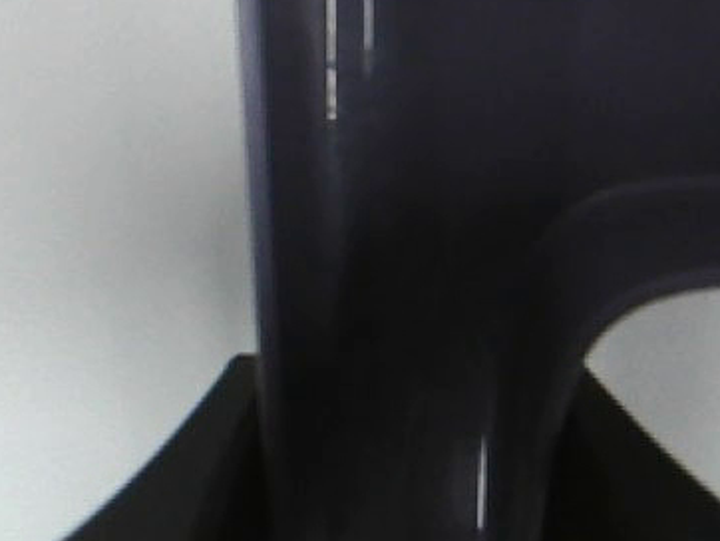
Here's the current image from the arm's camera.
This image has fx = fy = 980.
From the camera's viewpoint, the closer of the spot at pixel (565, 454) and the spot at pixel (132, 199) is the spot at pixel (565, 454).
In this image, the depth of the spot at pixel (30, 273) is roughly 16.6 cm.
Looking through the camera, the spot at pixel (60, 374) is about 17.3 cm away.
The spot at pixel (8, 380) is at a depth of 17.5 cm.
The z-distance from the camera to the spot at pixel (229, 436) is 9.8 cm.
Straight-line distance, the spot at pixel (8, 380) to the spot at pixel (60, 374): 0.9 cm.
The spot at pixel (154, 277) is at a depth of 16.4 cm.
